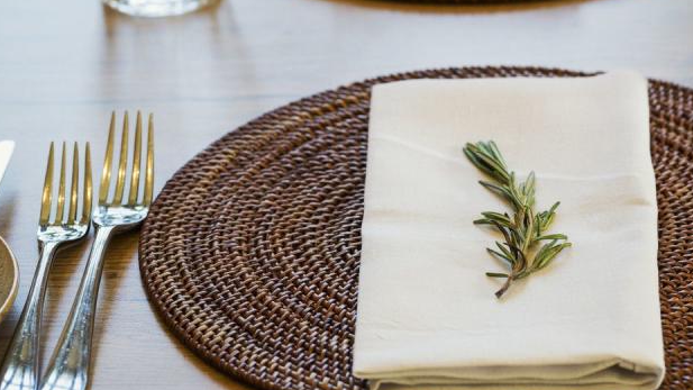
- Could a parallel gripper set to 5.5cm close around the rosemary sprig at 518,223?
- Yes
